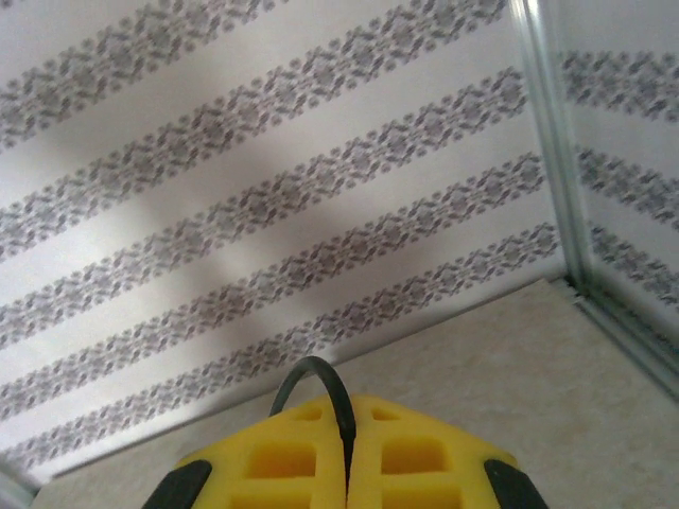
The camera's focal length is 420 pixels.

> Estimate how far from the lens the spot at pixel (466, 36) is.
57.0 cm.
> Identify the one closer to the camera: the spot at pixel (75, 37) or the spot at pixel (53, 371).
The spot at pixel (75, 37).
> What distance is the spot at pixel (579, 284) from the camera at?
72.5 cm.
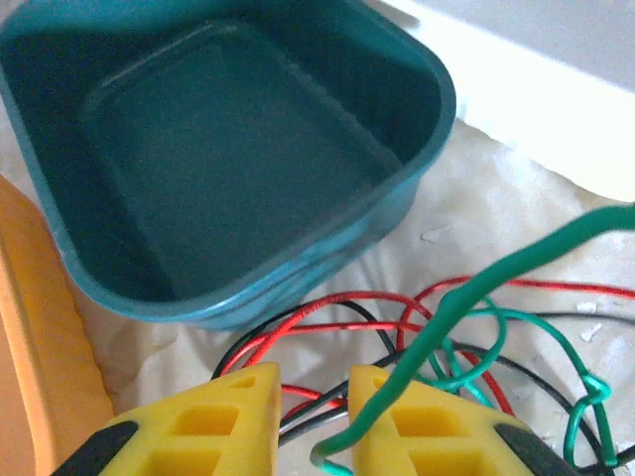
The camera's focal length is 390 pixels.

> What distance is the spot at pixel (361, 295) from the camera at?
18.2 cm.
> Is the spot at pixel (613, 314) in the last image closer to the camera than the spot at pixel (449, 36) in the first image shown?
Yep.
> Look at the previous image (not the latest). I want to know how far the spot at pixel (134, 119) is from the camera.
59.1 cm.
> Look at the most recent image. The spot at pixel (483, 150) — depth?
21.2 cm.
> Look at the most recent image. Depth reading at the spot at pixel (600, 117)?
15.2 cm.
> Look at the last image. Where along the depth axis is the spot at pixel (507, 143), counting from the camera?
20.9 cm.
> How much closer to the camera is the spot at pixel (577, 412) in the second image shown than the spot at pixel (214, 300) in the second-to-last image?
58.9 cm.
